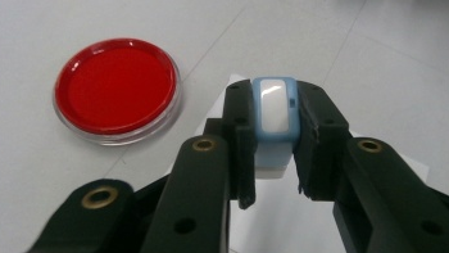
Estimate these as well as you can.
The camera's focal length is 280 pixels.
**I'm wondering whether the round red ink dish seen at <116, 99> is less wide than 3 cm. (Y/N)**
N

